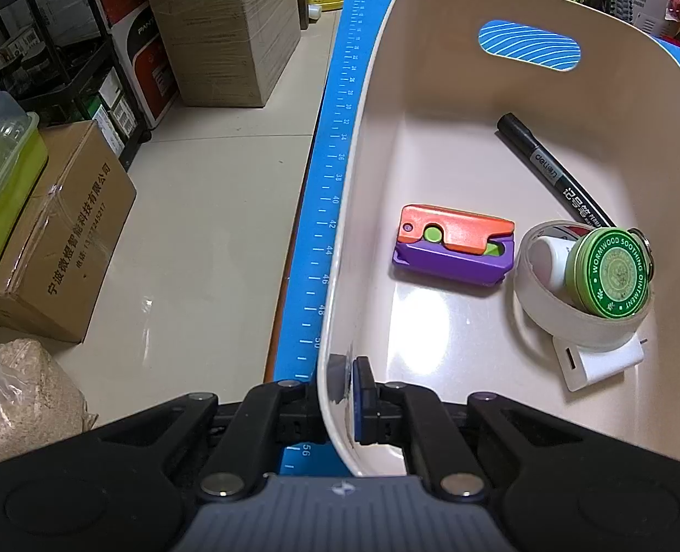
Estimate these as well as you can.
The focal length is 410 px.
Between point (441, 406) and point (240, 79), the one lying at greater depth is point (240, 79).
Between point (627, 82) and point (548, 301), the one lying at greater depth is point (627, 82).
Between point (641, 219) and point (635, 430), the one lying at greater depth is point (641, 219).
From the lens, point (555, 5) is about 8 inches away.
The real-world distance between point (635, 430) and point (555, 5) is approximately 11 inches.
